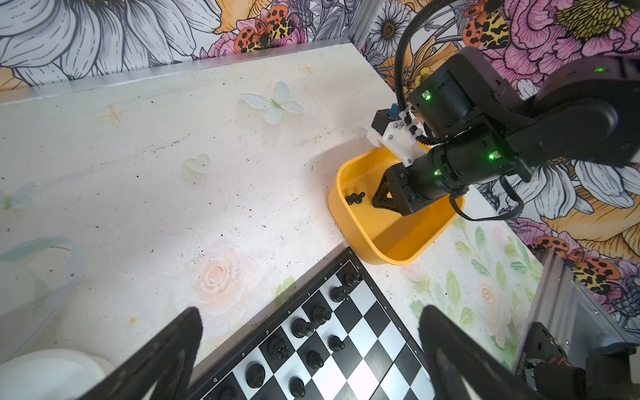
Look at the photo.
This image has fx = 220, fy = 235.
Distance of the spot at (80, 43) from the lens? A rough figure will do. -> Approx. 321 mm
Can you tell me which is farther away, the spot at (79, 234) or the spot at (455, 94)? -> The spot at (79, 234)
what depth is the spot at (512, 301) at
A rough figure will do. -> Approx. 432 mm
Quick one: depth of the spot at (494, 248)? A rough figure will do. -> Approx. 476 mm
